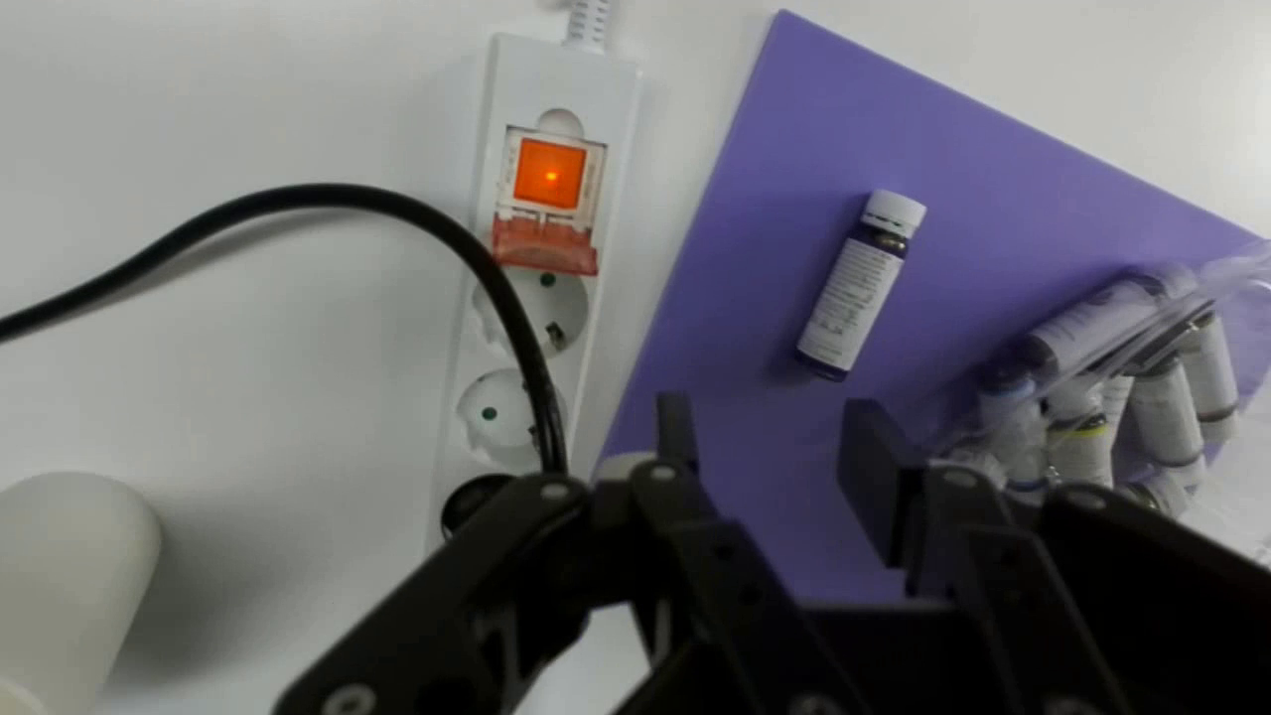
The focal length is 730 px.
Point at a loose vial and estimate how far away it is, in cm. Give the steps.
Location: (855, 299)
Opposite edges: (818, 369), (902, 194)
Size in the image = sqrt((902 - 818)**2 + (369 - 194)**2) = 194 px
Real size ~ 7.6 cm
Depth = focal length * real size / size in the image = 730 * 7.6 / 194 = 28.6 cm
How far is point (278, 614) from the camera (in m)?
0.315
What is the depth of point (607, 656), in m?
0.362
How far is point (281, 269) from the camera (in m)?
0.267
